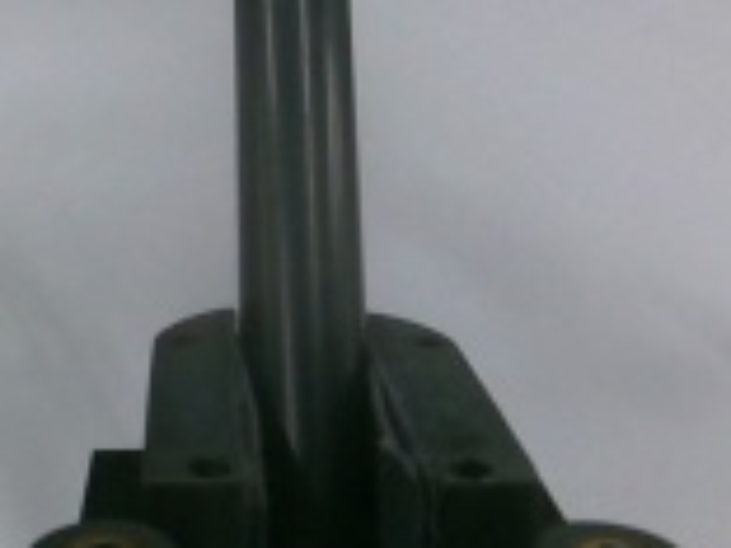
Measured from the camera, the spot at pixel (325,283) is 0.086 m away.
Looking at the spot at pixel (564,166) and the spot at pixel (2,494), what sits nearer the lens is the spot at pixel (2,494).
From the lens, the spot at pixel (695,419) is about 0.245 m away.
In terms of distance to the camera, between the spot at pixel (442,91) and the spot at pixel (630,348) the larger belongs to the spot at pixel (442,91).
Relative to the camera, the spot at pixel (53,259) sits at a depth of 0.291 m.
